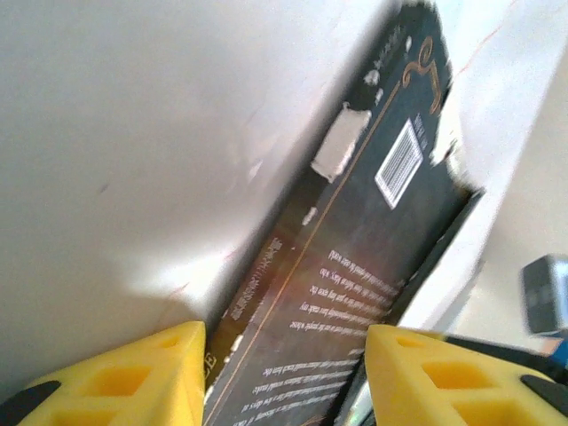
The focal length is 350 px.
**Question:** how far away is the surface at (256, 356) from the camera in this shot
(Unit: millimetres) Digits only.
**Answer:** 103

**Question:** Range to the surface at (429, 69) in millimetres? Digits only.
**Answer:** 117

**Question:** Quick one: the surface at (465, 79) nearer the lens than the surface at (391, 181)? Return a boolean.
**Answer:** false

